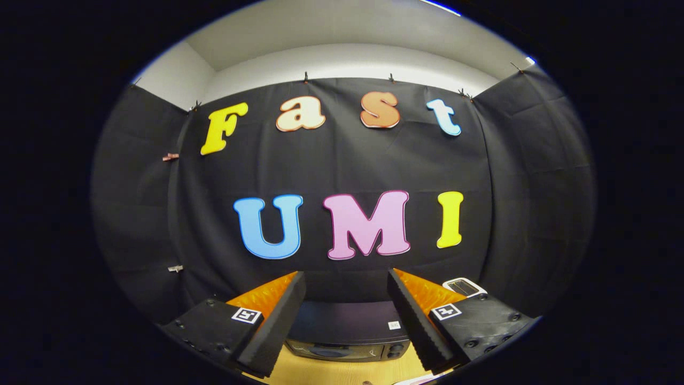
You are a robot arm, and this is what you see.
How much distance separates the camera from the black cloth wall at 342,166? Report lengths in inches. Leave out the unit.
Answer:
27.9
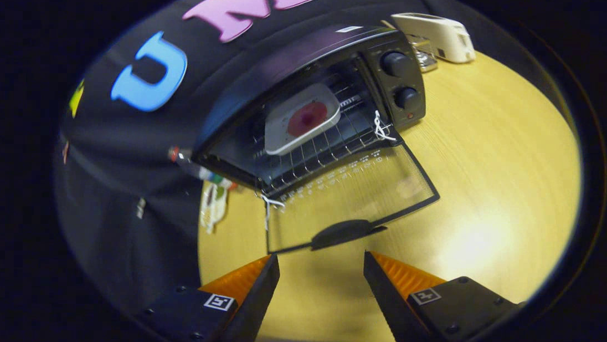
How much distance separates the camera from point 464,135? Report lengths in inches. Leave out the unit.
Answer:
7.6
